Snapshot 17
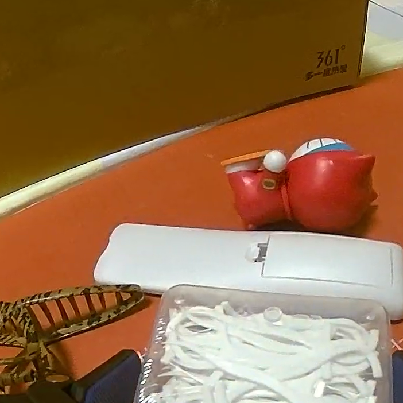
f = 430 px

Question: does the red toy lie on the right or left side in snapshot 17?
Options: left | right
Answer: right

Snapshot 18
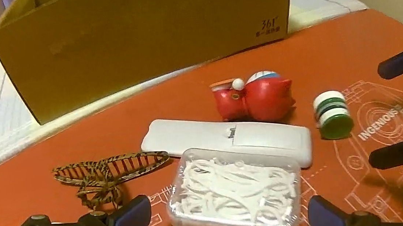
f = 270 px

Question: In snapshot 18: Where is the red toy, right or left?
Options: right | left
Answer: right

